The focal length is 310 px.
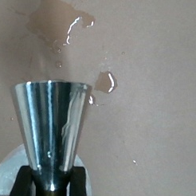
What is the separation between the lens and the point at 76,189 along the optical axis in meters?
0.138

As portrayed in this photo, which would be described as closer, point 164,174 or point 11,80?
point 11,80

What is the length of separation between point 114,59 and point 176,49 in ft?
0.217

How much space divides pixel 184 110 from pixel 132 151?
80 mm

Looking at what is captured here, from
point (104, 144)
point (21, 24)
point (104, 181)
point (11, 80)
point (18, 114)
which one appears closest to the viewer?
point (18, 114)

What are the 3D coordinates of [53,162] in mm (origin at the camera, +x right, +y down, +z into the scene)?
(-21, 30, 143)

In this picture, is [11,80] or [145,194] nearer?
[11,80]

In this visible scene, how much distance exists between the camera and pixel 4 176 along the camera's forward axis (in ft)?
0.825

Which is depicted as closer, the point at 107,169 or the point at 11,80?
the point at 11,80

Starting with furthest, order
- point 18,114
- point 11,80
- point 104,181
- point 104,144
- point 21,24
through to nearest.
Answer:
point 104,181
point 104,144
point 11,80
point 21,24
point 18,114

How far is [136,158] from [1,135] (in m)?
0.170

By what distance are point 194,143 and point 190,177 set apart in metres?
0.051

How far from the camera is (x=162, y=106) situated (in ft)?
1.187

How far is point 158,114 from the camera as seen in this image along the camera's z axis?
0.366m

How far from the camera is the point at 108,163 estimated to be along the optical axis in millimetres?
396

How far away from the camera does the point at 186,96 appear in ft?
1.171

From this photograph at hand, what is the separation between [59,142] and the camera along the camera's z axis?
0.143m

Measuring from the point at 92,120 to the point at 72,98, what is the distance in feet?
0.747

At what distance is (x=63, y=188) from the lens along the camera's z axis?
14.6 centimetres

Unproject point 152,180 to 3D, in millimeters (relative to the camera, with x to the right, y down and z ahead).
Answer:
(69, 105, 408)

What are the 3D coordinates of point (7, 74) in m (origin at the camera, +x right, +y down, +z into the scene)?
(-0.103, -0.027, 0.342)

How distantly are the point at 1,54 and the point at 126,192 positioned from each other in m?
0.238

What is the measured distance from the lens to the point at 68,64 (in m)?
0.338
